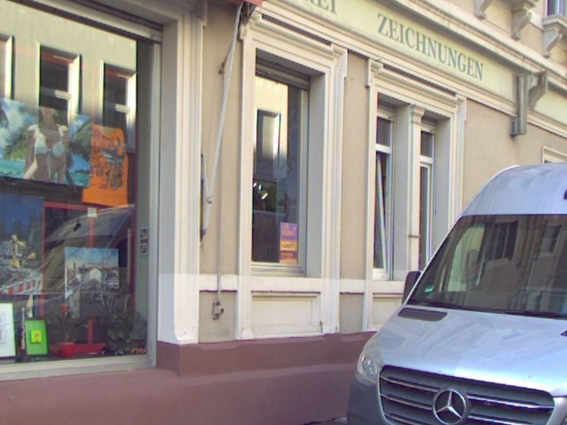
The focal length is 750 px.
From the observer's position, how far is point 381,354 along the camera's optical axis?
4.99 m

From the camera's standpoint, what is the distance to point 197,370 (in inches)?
256

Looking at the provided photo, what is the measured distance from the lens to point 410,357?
4807mm

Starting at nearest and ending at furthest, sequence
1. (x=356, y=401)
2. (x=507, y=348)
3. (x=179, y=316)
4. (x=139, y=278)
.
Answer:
1. (x=507, y=348)
2. (x=356, y=401)
3. (x=179, y=316)
4. (x=139, y=278)

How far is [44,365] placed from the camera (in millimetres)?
5610

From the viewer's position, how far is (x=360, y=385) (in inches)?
199

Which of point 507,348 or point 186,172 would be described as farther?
point 186,172

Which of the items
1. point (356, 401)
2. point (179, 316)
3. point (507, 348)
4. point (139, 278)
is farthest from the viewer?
point (139, 278)

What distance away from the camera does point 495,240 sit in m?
6.80

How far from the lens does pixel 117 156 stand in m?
6.78

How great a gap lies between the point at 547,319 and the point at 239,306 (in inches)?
118

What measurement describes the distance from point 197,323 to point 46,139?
2022 millimetres

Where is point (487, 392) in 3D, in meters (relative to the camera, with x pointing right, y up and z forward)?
(1.15, -0.99, 4.38)

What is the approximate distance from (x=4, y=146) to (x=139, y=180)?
133 cm

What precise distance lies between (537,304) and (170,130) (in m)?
3.31

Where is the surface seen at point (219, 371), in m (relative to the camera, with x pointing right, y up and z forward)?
(-0.58, -1.40, 6.75)

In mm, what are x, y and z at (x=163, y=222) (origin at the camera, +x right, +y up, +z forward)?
(-1074, -84, 6625)

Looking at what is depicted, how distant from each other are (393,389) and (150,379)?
2.21 m

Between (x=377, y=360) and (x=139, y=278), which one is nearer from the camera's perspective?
(x=377, y=360)

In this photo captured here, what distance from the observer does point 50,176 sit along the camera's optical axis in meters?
6.21

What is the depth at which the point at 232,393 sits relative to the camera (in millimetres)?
6716

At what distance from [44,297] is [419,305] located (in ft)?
10.1

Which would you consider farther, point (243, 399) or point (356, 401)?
point (243, 399)
